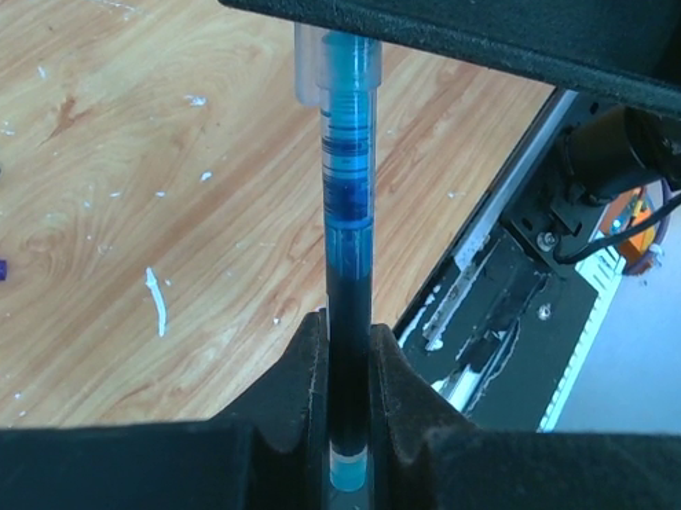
Order the surface at <640, 36> and the surface at <559, 419> by distance to the camera: which is closest?
The nearer one is the surface at <640, 36>.

What is the distance between the camera and the surface at <596, 421>?
Approximately 0.378 meters.

Estimate the camera's range to the surface at <493, 303>.
Somewhere near 0.361 meters.

Depth to the surface at <639, 118>, please.
Maybe 0.350 meters.

Where along the depth axis is the surface at <369, 414>, counting from the camera?
I'd say 0.081 meters.

